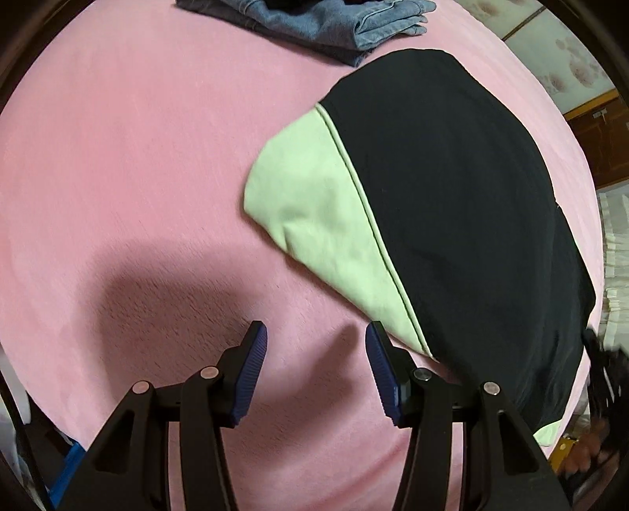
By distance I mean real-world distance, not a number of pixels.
[INFO] the point at (322, 223) distance from the point at (204, 385): 9.4 cm
[INFO] farther from lens, the point at (473, 102) or the point at (322, 223): The point at (473, 102)
[INFO] the point at (434, 157) depth estimate: 14.5 cm
[INFO] proximity winner the point at (378, 184) vs the point at (204, 385): The point at (204, 385)
